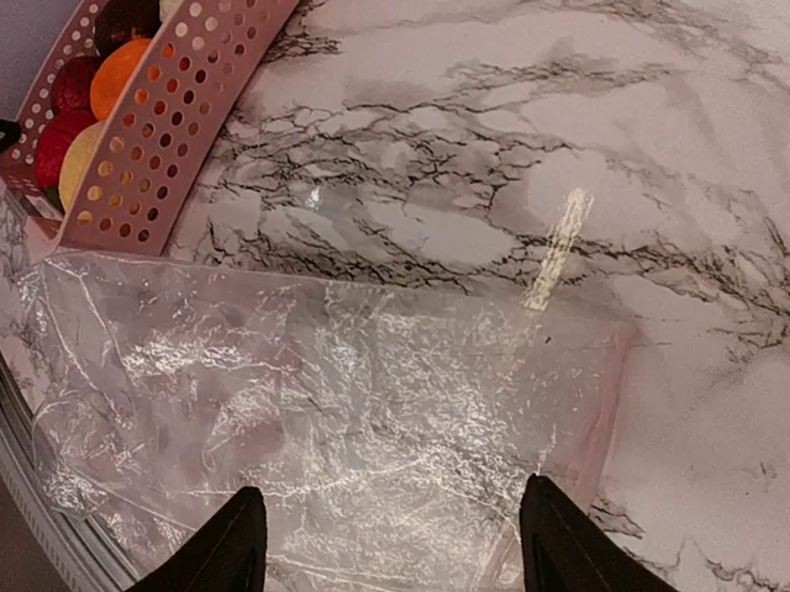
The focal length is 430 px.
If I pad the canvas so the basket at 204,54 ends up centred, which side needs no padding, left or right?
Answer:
Right.
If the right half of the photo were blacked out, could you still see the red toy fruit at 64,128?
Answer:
Yes.
